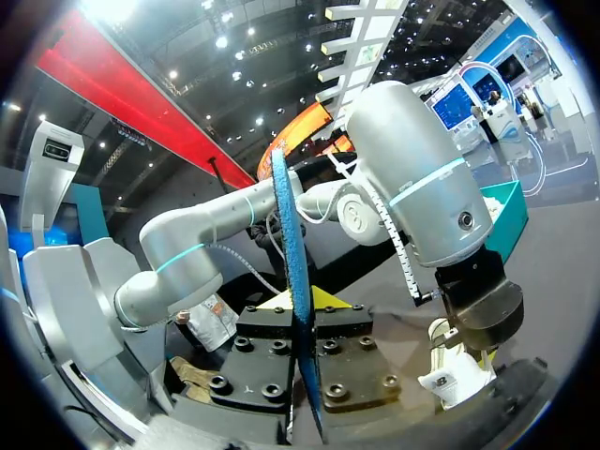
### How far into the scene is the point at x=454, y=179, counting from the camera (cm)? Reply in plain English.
The range from the camera to the point at x=454, y=179 is 12.8 centimetres.

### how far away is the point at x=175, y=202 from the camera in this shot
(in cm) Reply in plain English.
Measured from the camera, the point at x=175, y=202 is 561.9 centimetres away.

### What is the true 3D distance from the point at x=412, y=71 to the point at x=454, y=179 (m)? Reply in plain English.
The estimated distance from the point at x=454, y=179 to the point at x=412, y=71 is 9.094 metres.

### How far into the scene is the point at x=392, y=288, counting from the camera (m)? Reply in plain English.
Measured from the camera, the point at x=392, y=288 is 0.671 metres away.

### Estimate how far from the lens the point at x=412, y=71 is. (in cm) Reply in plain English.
Measured from the camera, the point at x=412, y=71 is 561.1 centimetres away.

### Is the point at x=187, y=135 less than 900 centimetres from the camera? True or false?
true

